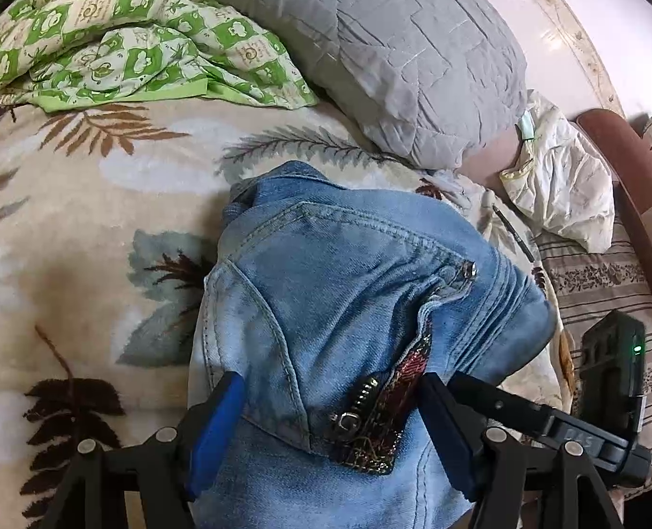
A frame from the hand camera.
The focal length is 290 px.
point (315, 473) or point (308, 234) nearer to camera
Point (315, 473).
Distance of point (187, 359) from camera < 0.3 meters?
Yes.
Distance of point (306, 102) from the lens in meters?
0.330 meters.
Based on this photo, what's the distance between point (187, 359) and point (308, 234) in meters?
0.096 meters.
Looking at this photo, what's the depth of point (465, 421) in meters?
0.074 meters.
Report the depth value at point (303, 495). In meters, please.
0.083 meters.
